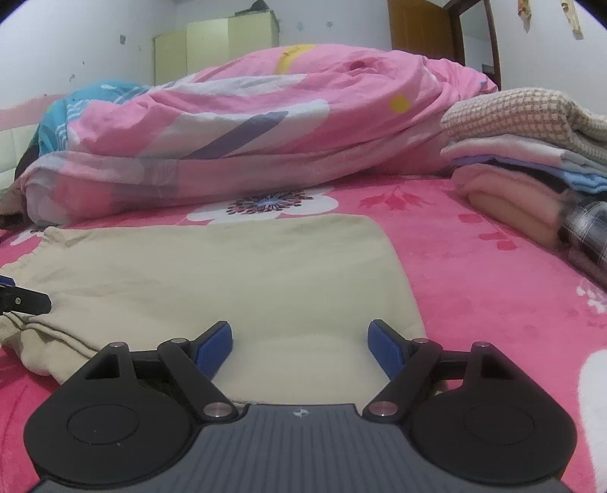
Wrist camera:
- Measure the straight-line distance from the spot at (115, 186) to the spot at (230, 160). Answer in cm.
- approx. 23.9cm
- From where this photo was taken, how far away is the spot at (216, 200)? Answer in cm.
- approx. 49.9cm
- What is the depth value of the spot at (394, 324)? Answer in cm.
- approx. 13.9cm
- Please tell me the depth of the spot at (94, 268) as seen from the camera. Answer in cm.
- approx. 20.2cm
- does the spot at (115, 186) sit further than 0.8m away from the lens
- no
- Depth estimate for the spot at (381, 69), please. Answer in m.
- approx. 0.535m
